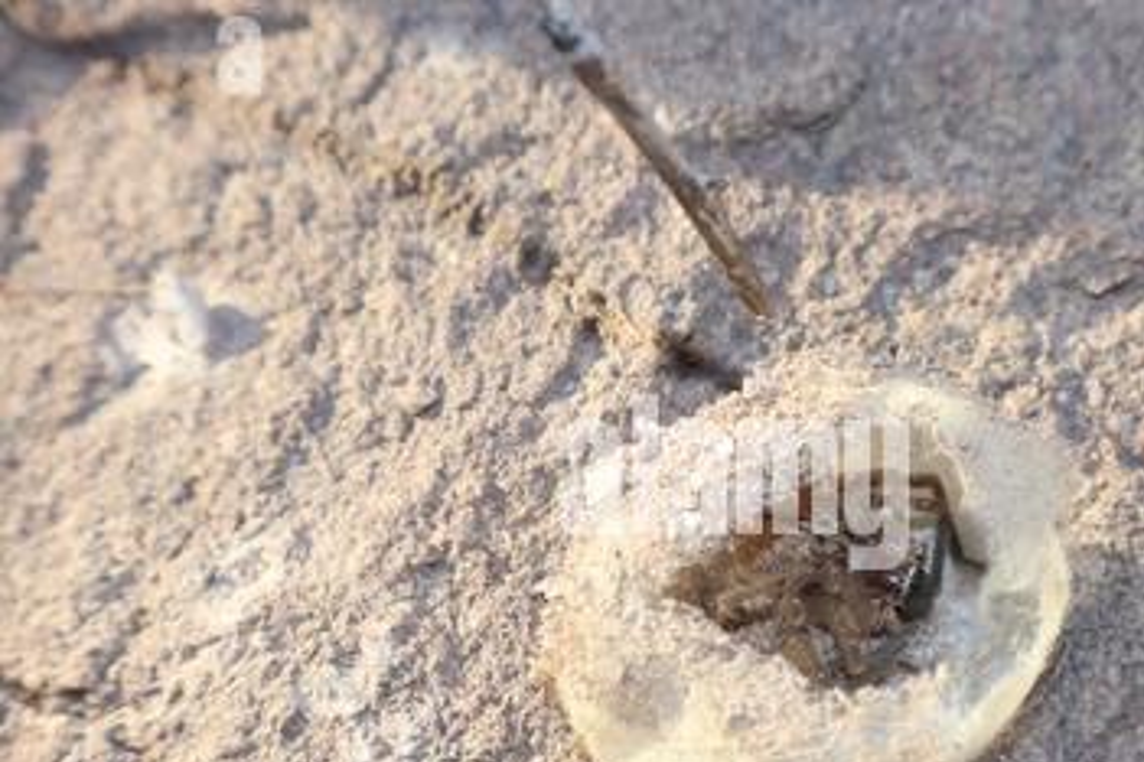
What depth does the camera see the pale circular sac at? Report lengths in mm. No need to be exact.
105 mm.
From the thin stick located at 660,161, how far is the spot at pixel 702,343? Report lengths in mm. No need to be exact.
10 mm.
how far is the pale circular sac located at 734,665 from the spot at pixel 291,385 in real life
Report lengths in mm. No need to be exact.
30 mm.
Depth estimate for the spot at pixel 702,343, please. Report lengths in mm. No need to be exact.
118 mm.
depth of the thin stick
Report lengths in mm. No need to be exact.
112 mm.
